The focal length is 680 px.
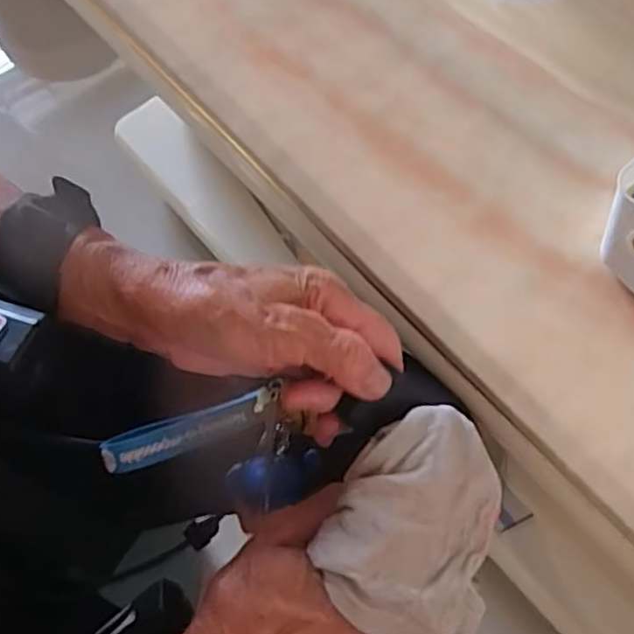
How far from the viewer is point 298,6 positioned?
0.553m

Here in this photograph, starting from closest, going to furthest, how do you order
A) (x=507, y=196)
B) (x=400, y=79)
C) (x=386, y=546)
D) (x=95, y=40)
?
(x=386, y=546) → (x=507, y=196) → (x=400, y=79) → (x=95, y=40)

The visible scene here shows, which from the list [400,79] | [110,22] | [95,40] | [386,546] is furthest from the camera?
[95,40]

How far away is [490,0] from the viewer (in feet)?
1.755

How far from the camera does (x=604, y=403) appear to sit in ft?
1.306

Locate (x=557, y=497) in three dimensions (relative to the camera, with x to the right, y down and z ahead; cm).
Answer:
(15.6, 11.7, 43.2)

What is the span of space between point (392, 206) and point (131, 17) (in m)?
0.278

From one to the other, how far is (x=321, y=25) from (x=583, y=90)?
8.27 inches

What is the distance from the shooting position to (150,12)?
551 mm

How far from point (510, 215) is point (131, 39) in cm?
34.7

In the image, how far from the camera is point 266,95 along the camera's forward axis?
0.513 meters

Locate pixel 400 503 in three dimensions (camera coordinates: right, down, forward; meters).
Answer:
(0.036, 0.081, 0.295)

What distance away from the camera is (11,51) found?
143.7cm

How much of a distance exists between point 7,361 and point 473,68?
1.277 ft

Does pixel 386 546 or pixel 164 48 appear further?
pixel 164 48

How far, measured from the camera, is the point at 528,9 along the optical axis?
0.524m

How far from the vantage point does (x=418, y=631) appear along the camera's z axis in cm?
28.6

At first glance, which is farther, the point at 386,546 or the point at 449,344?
the point at 449,344

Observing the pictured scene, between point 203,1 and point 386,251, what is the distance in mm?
273

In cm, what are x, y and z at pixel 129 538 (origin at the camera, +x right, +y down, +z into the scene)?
(-12.4, 14.7, 45.3)

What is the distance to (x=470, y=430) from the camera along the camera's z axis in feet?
1.042

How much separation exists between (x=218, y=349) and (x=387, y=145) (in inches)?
9.64

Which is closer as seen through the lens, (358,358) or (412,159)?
(358,358)
